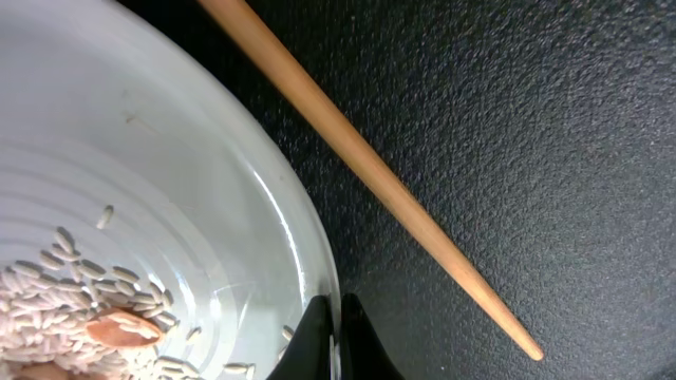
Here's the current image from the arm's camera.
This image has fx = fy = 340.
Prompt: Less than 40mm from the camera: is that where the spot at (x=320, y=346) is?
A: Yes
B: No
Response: B

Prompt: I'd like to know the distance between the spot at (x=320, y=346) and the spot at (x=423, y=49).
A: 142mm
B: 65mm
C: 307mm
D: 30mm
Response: B

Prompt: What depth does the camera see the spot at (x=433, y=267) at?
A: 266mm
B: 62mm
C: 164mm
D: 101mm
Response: D

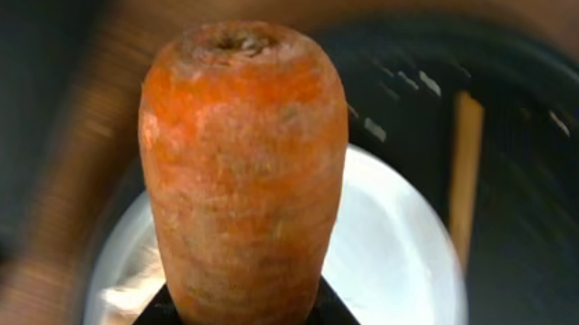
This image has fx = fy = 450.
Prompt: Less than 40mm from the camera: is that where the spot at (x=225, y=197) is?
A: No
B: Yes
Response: A

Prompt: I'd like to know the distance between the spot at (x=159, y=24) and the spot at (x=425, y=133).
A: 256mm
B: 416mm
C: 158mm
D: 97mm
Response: C

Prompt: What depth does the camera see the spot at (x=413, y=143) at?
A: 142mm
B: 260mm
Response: B

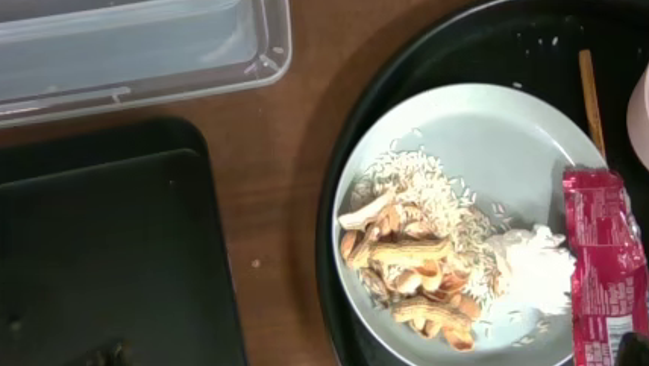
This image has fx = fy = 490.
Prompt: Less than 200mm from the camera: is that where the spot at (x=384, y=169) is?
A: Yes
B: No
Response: B

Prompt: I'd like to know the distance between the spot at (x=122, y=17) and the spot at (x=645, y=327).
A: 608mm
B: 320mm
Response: B

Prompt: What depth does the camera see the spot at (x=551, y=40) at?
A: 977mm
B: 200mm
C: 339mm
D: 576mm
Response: C

